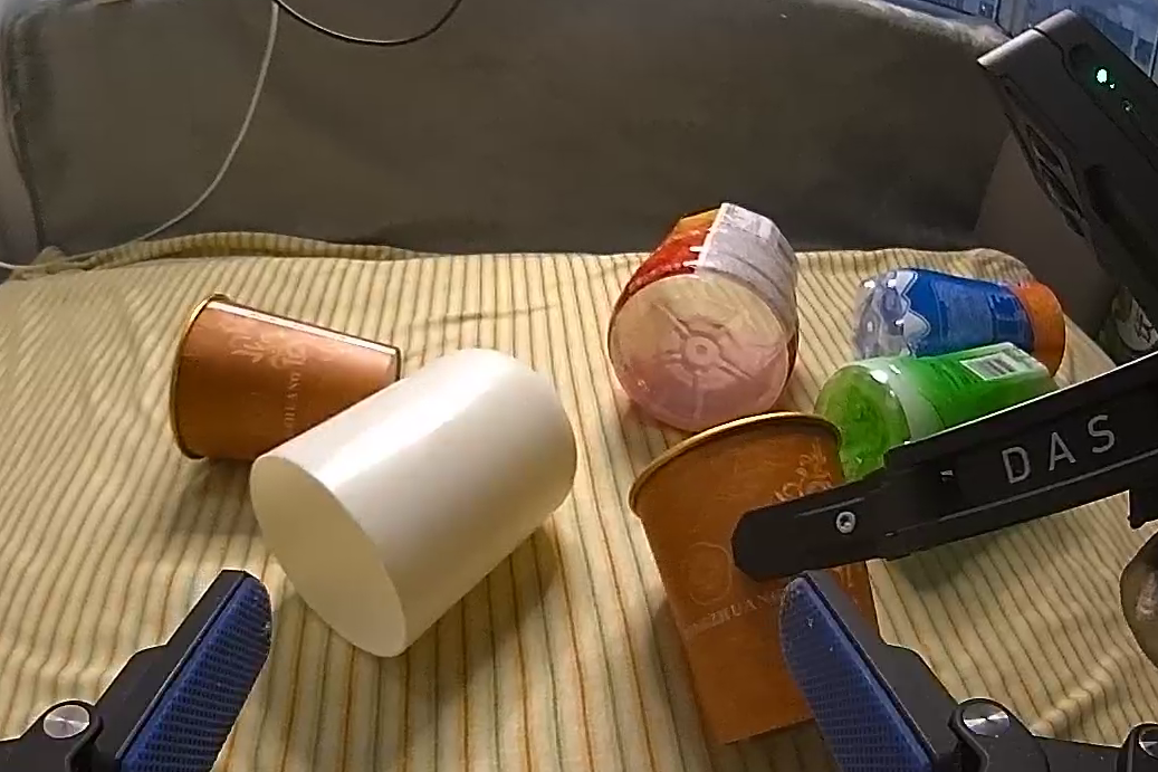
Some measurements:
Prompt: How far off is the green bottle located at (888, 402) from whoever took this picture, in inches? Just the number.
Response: 9.2

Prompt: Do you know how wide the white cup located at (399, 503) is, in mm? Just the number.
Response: 65

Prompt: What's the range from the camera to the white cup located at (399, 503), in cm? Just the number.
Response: 18.0

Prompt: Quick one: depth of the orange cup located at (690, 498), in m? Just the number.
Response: 0.184

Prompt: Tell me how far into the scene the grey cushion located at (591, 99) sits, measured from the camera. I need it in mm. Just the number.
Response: 439

